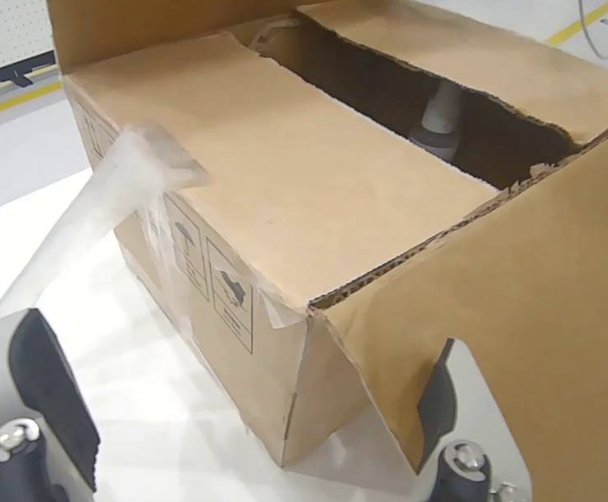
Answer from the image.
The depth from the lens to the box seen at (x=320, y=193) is 17.6 cm.
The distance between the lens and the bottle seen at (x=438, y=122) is 34.2 cm.
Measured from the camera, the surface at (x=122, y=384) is 26.4 cm away.
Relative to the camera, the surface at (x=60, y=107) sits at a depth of 187.0 cm.
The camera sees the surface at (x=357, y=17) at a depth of 33.2 cm.
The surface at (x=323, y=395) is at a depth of 18.5 cm.
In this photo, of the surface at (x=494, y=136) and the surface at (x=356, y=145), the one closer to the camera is the surface at (x=356, y=145).
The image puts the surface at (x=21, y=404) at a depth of 7.0 cm.
